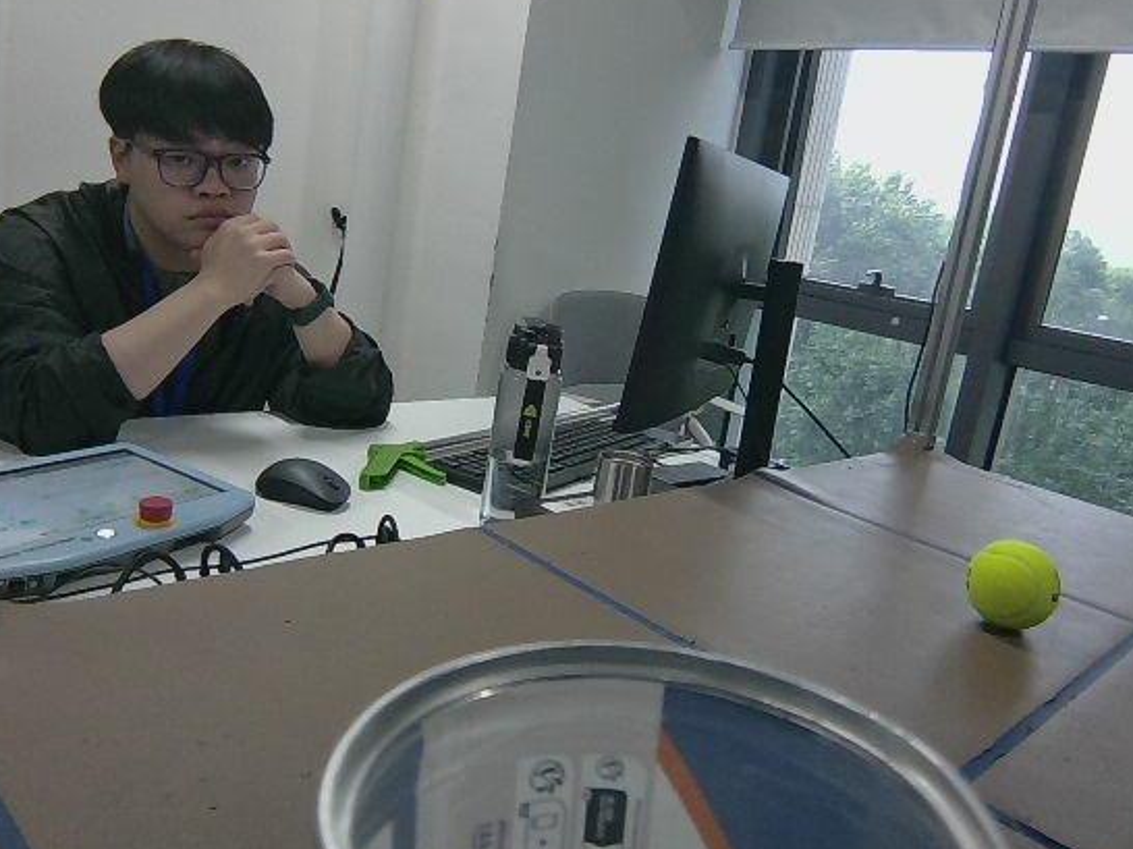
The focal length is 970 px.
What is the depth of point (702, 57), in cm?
279.8
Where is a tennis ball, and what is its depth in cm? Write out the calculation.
Position in the image: (1011, 573)
Opposite edges: (1014, 540), (1014, 630)
Size in the image = 630 − 540 = 90 px
Real size ≈ 6.7 cm
Depth = focal length × real size ÷ size in the image = 970 × 6.7 ÷ 90 = 72.2 cm
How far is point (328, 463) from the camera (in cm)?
121.2
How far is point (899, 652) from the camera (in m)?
0.676
